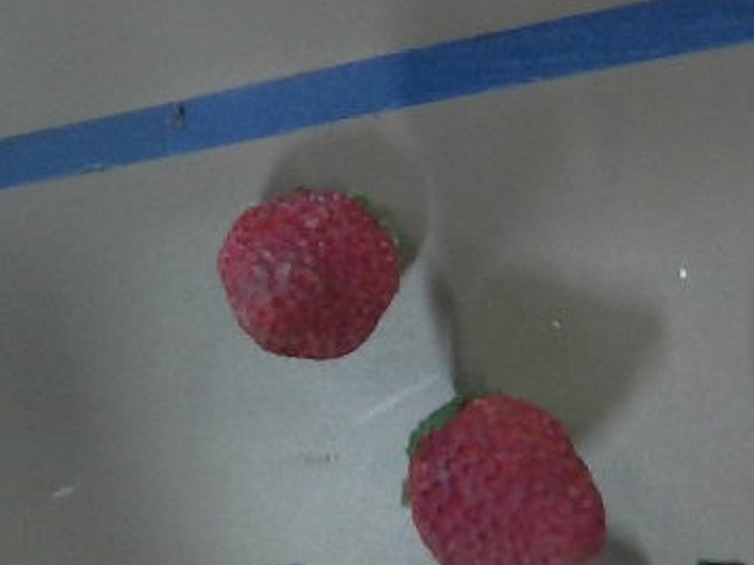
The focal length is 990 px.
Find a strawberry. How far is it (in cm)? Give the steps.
Pixel: (309, 266)
Edges: (231, 302), (396, 247)
Size in the image = sqrt((396 - 231)^2 + (302 - 247)^2) = 174 px
Physical size ≈ 3.0 cm
Depth = focal length * physical size / size in the image = 990 * 3.0 / 174 = 17.1 cm
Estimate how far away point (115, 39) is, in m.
0.18
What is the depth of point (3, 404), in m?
0.21
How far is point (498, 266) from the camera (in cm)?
18.3
